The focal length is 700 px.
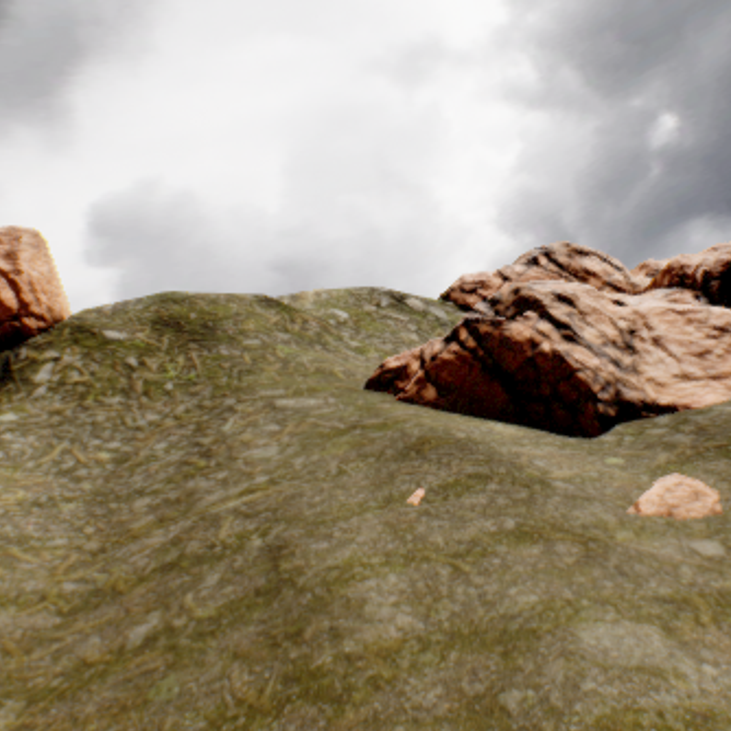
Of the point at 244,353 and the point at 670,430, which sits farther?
the point at 244,353

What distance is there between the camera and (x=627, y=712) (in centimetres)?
1162

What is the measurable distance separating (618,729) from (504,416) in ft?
54.7

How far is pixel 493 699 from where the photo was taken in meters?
12.8

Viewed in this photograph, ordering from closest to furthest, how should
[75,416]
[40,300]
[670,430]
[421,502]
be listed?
[421,502] < [670,430] < [75,416] < [40,300]

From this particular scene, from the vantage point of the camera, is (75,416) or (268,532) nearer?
(268,532)

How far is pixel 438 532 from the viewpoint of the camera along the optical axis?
1860cm

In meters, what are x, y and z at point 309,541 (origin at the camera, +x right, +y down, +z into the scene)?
(-1.23, 4.28, 19.40)

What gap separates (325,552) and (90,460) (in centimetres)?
1549

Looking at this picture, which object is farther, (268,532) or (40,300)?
(40,300)

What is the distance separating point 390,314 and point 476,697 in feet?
125

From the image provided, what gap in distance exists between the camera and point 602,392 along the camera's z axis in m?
25.9

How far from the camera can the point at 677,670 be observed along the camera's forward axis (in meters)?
12.6

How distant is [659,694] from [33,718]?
39.4ft

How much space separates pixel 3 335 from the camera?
45.8 m

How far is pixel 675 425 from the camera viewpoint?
2370 centimetres

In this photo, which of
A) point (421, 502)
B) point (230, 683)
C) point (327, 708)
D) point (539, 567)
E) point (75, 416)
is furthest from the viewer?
point (75, 416)

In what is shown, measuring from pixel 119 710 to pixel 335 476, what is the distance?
366 inches

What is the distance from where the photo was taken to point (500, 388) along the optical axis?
92.6 feet

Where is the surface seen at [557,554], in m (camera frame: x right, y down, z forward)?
(4.52, 4.23, 16.75)

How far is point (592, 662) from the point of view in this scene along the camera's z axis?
42.3 ft

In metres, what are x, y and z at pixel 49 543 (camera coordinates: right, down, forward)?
(-9.13, 4.97, 23.80)

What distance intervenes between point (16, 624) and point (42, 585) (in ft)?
5.90
